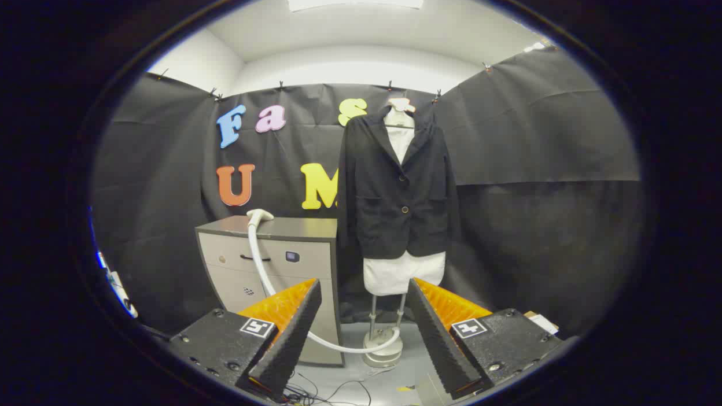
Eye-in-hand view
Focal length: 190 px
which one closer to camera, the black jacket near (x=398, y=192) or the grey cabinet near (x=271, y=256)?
grey cabinet

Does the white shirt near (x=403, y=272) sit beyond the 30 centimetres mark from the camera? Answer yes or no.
yes

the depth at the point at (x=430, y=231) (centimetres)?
62.3

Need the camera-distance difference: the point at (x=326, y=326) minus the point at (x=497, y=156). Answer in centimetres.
-10.8

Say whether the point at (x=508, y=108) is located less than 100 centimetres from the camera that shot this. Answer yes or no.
yes

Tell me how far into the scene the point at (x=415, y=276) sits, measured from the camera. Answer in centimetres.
62.8

